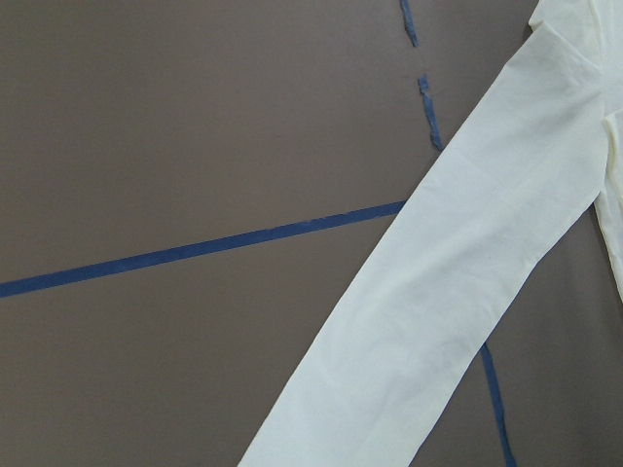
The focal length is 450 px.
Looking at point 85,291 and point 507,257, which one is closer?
point 85,291

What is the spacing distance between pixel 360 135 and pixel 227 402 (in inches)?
9.69

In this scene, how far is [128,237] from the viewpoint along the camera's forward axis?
344mm

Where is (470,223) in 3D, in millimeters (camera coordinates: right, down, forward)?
(143, -12, 410)

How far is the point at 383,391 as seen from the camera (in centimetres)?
37.4

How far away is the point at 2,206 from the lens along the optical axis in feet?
1.071

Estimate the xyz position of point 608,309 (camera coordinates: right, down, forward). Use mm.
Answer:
(287, 71, 436)

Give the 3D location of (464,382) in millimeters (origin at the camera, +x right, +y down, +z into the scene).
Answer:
(132, 127, 392)

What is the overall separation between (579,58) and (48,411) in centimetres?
56.8

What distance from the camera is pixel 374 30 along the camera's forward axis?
412mm

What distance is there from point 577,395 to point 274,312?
293 millimetres

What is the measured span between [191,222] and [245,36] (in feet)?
0.542

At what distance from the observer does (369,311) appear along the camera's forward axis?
38.0 centimetres

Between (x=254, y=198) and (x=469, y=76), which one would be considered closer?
(x=254, y=198)

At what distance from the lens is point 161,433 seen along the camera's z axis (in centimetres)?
33.4

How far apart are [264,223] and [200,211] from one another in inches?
2.03

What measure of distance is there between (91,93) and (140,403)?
0.238 meters

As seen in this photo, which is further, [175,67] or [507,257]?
[507,257]

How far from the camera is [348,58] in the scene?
1.320ft

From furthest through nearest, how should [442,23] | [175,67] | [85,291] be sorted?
[442,23], [175,67], [85,291]

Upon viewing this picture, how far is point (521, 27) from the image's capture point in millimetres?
450

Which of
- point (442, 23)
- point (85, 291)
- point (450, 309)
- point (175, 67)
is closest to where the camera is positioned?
point (85, 291)

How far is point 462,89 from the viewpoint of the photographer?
42.6 centimetres
